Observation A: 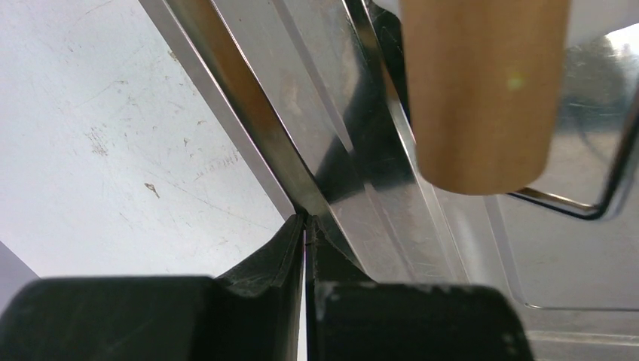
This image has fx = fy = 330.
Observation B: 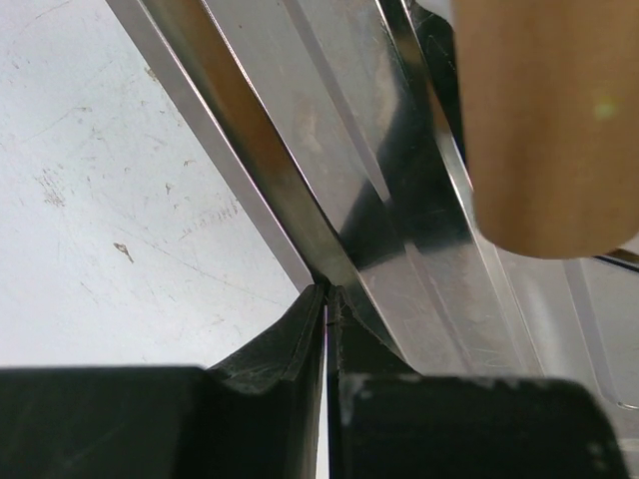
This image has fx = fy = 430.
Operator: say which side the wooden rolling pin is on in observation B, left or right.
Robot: right
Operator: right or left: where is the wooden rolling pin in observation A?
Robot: right
